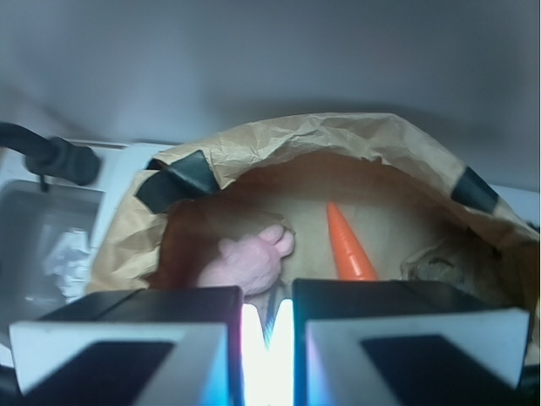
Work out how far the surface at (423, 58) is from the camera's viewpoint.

around 12.2 cm

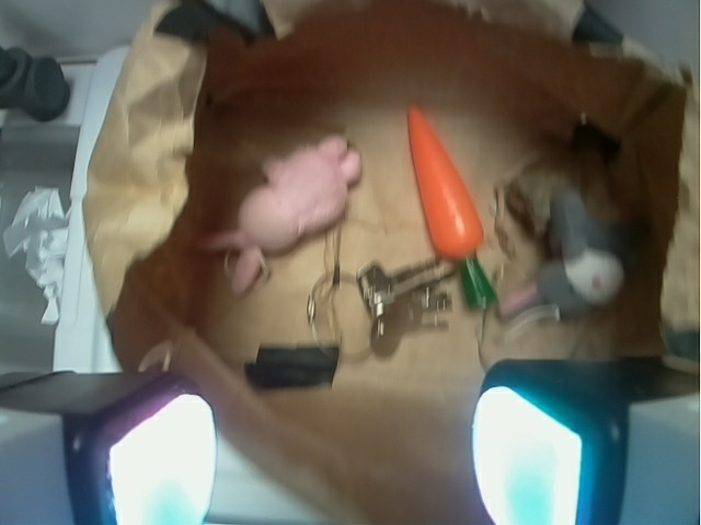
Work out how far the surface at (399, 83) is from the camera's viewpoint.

around 21.5 cm

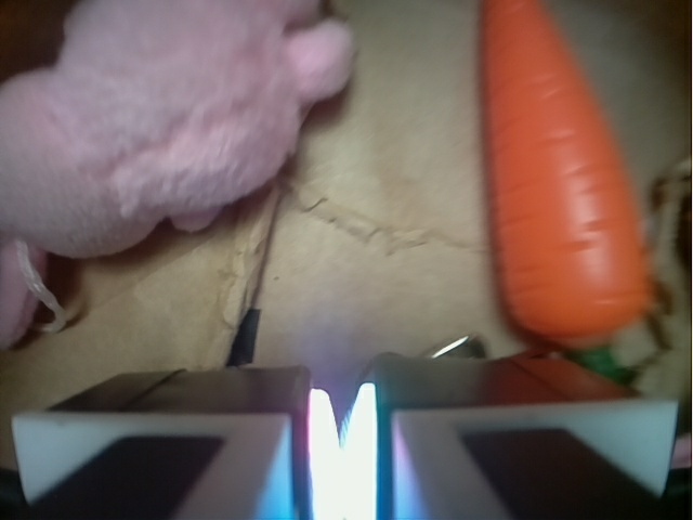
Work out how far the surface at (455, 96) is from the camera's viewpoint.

around 9.0 cm

